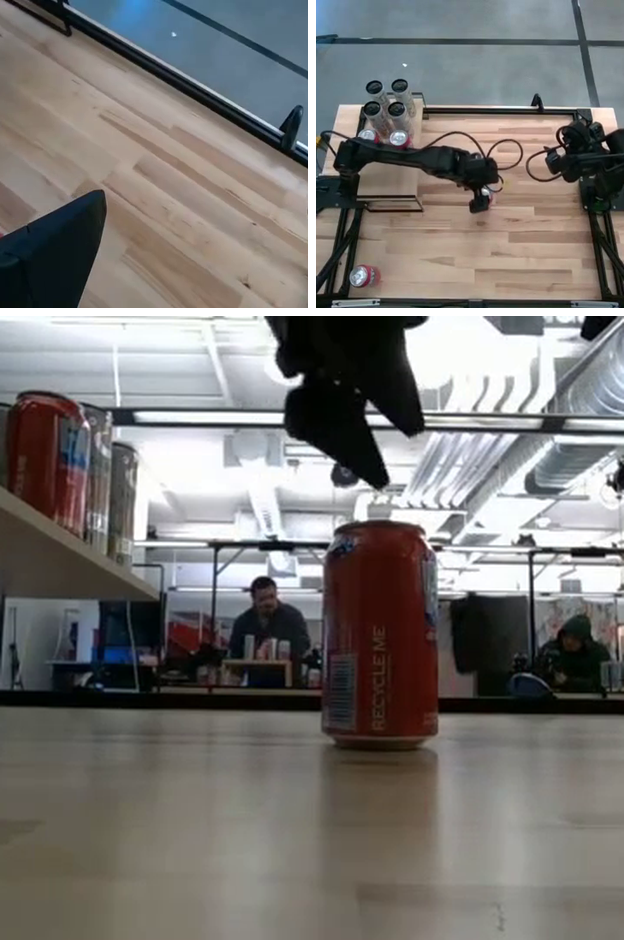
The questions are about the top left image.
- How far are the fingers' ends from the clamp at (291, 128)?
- Around 41.0cm, I'd say.
